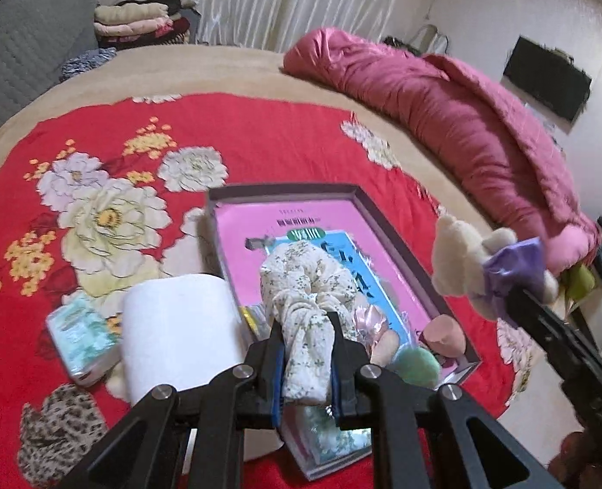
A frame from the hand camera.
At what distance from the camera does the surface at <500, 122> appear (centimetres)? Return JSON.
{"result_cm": 50.4}
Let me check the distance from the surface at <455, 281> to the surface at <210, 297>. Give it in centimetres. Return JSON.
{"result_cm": 16.9}
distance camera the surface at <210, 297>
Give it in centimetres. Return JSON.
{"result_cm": 16.6}
